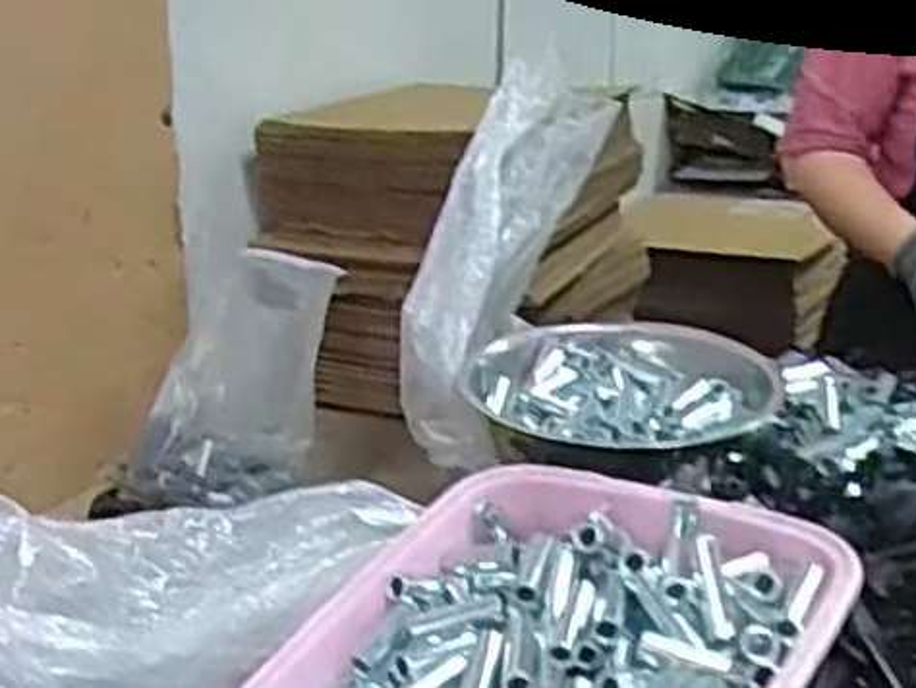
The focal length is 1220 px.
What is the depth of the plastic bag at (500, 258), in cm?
107.8
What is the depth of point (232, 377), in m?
1.078
